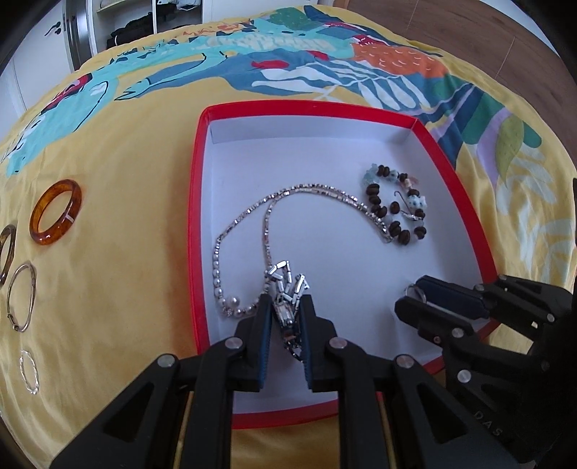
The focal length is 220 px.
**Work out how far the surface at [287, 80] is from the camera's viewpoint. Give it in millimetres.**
242mm

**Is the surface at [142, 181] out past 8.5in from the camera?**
nope

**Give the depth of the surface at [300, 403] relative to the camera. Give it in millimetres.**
98mm

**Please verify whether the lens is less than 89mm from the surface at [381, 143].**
nope

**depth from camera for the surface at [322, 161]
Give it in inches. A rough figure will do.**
7in

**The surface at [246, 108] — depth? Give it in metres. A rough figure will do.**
0.15m

